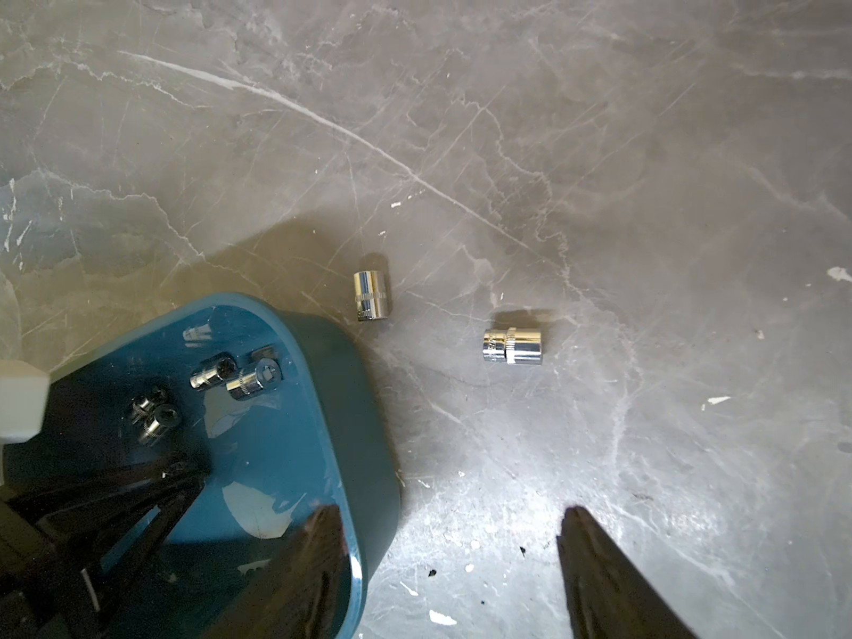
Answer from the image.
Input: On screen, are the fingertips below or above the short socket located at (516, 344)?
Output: below
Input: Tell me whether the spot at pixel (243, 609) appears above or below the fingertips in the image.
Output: below
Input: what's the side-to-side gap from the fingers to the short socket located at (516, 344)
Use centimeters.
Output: 3.7 right
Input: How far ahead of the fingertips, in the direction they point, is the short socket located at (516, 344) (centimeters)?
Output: 9.1
